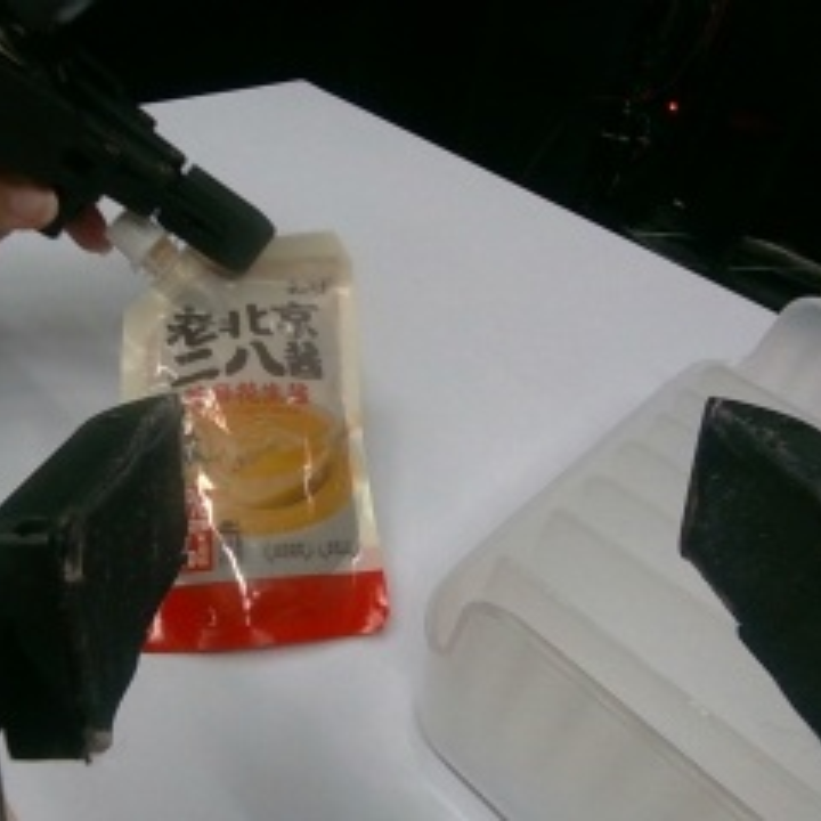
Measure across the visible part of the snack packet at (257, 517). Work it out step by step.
Physical size ≈ 14.1 cm
Edges: (233, 281), (270, 645)
Size in the image = sqrt((270 - 233)^2 + (645 - 281)^2) = 366 px
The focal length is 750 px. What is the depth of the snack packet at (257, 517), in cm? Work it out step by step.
Depth = focal length * physical size / size in the image = 750 * 14.1 / 366 = 28.9 cm
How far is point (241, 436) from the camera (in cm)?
28.6
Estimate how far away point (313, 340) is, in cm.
29.5
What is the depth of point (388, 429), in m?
0.348
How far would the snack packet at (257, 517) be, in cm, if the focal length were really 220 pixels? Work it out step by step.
Depth = focal length * physical size / size in the image = 220 * 14.1 / 366 = 8.5 cm
